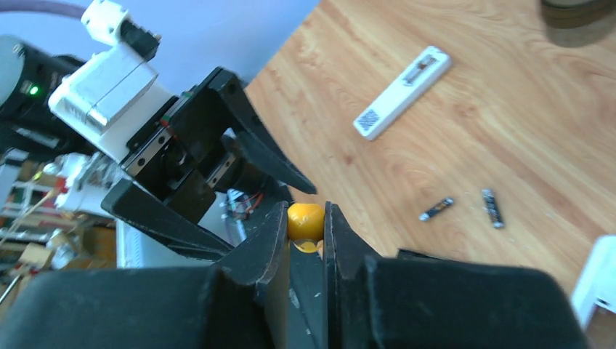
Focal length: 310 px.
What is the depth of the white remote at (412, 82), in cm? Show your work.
Physical size ~ 15.0 cm
Opposite edges: (361, 134), (443, 52)
Size in pixels = sqrt((443 - 361)**2 + (134 - 52)**2) = 116 px
Depth = focal length * physical size / size in pixels = 310 * 15.0 / 116 = 40.1 cm
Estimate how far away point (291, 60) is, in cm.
63.9
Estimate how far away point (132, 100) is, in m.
0.164
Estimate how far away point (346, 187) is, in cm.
46.3
